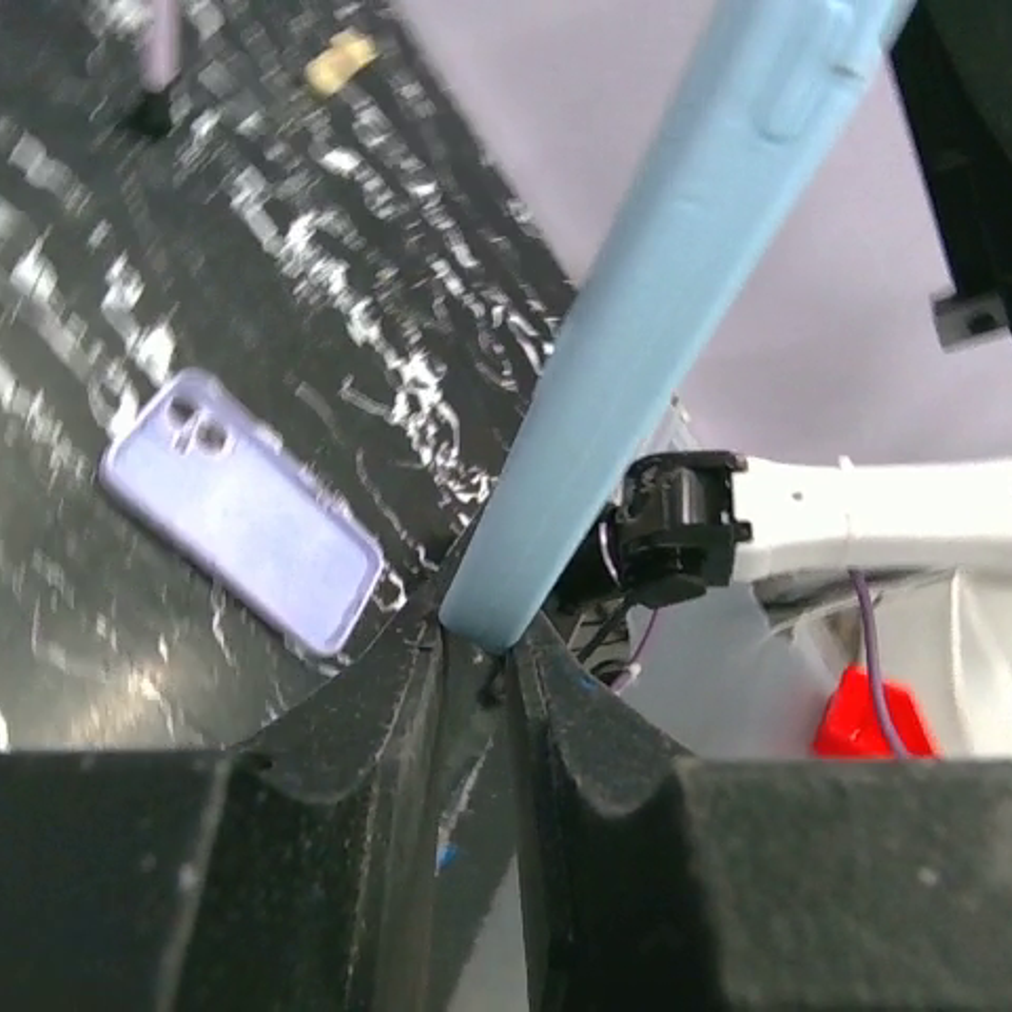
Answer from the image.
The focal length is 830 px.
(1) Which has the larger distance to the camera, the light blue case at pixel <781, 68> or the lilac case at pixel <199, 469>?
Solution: lilac case
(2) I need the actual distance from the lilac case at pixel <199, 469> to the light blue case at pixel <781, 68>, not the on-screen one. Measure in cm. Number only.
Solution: 38.2
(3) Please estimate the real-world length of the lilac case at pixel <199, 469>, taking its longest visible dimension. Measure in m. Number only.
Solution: 0.153
